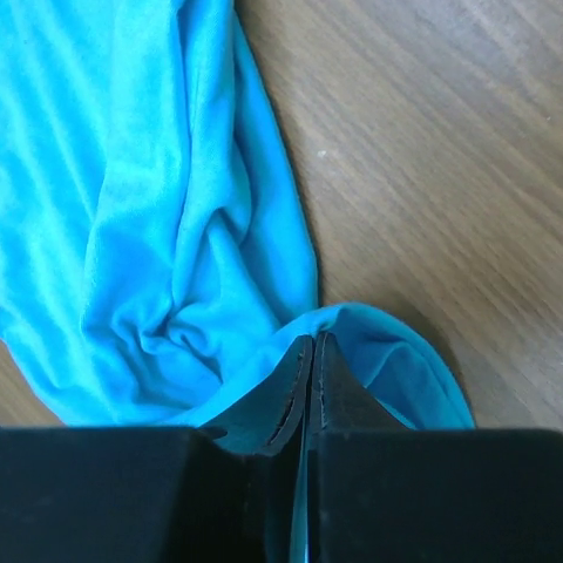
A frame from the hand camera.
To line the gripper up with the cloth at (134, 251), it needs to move 7 centimetres left.
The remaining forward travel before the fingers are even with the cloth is 5 centimetres.
